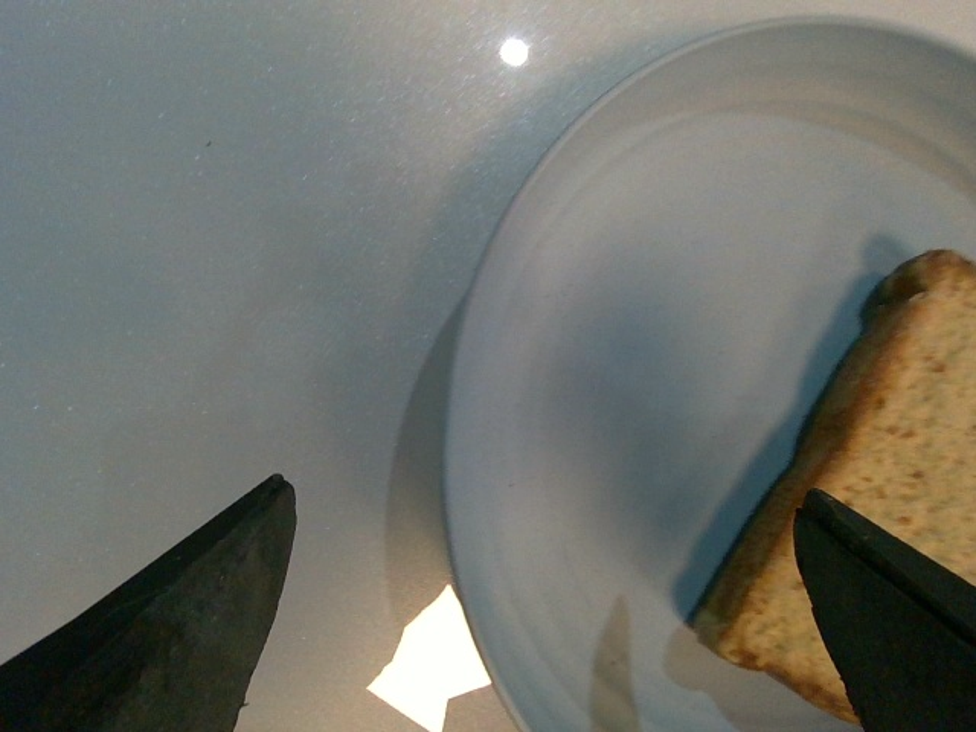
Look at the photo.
Q1. tool tip to the plate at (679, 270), in tool frame
In mm, please. Roughly is fine. Positive means right and down and forward.
A1. (39, -16, 67)

Q2. how much do we shift the wrist sideways to center the fingers on the bread
In mm, please. Roughly is fine. Count right as positive.
A2. 83

Q3. Distance from the jaw tips to the bread along the approach axis (mm)? Roughly is fine.
A3. 35

